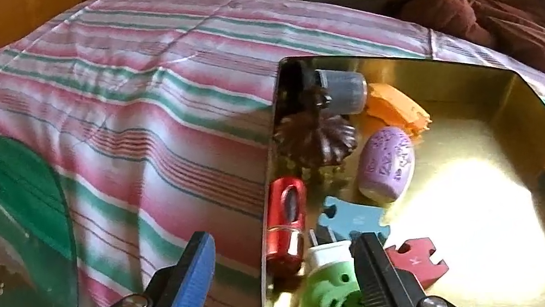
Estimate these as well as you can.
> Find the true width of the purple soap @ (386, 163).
4.2cm
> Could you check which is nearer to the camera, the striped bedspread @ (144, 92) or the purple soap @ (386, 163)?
the purple soap
